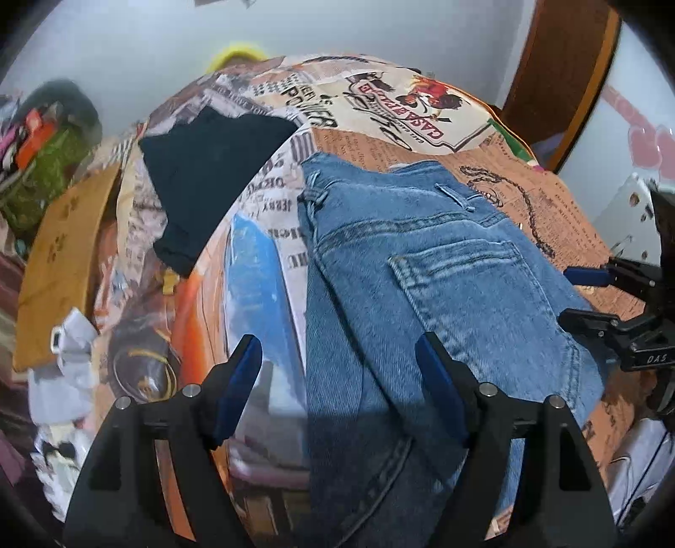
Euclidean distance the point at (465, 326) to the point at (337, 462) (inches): 3.8
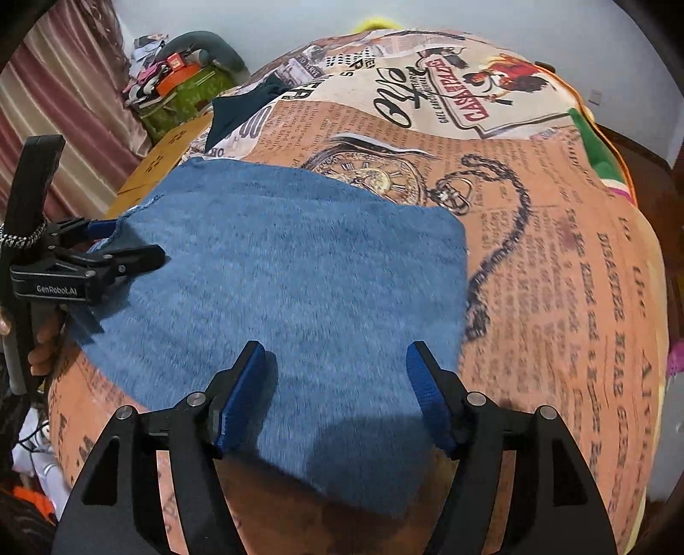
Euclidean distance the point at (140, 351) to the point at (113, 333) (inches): 1.3
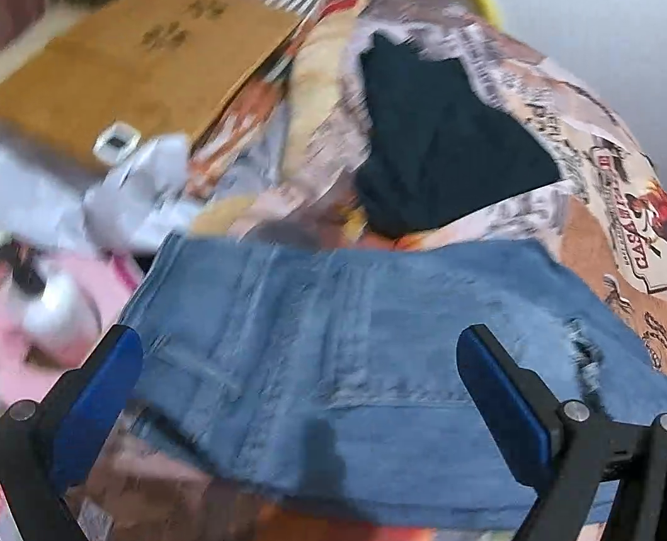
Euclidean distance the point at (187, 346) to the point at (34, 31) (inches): 39.3
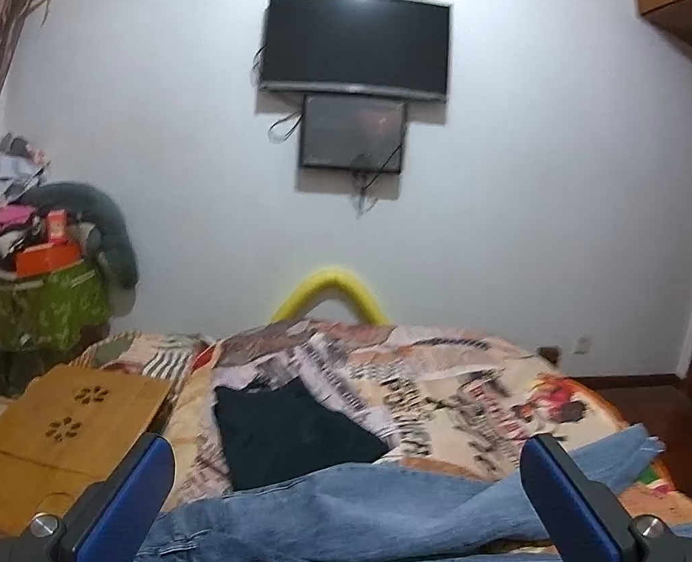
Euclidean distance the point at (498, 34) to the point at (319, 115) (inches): 35.0
